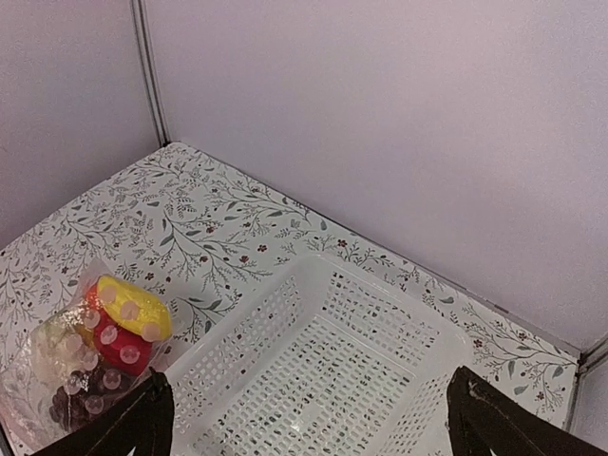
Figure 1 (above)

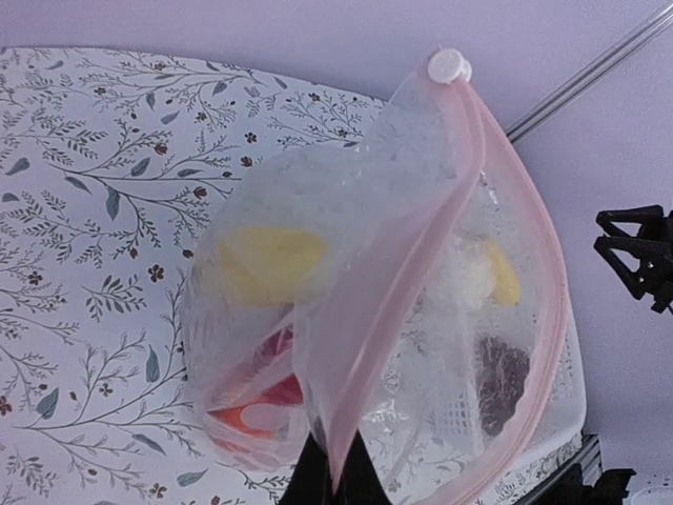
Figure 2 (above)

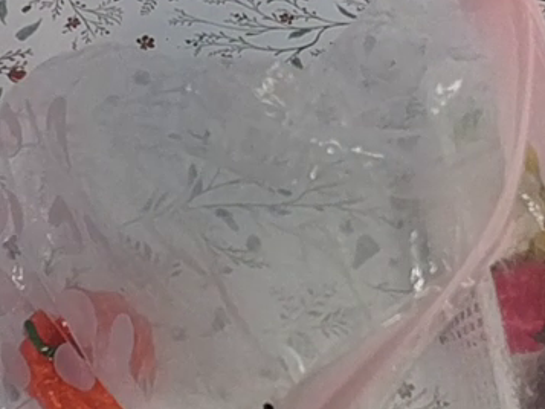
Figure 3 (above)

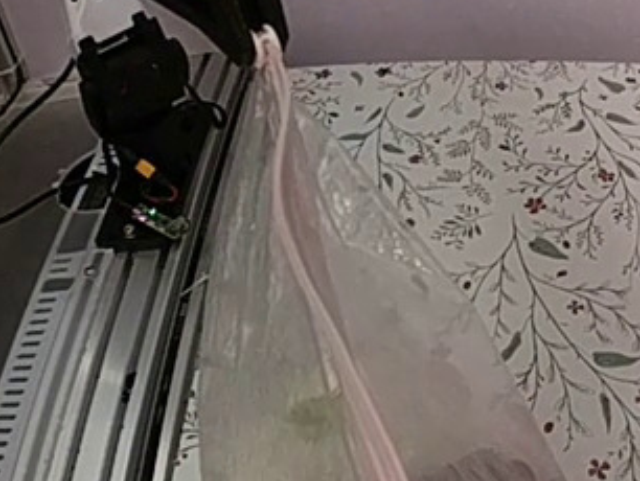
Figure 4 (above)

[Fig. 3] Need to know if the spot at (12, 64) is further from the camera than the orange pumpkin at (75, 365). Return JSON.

{"result": true}

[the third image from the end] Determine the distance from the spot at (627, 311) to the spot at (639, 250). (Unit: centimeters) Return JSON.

{"result_cm": 42.7}

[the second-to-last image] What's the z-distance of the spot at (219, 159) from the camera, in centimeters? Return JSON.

{"result_cm": 40.1}

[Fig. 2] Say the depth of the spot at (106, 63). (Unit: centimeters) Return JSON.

{"result_cm": 37.5}

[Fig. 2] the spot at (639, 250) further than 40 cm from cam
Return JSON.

{"result": false}

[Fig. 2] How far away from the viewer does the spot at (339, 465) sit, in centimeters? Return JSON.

{"result_cm": 7.1}

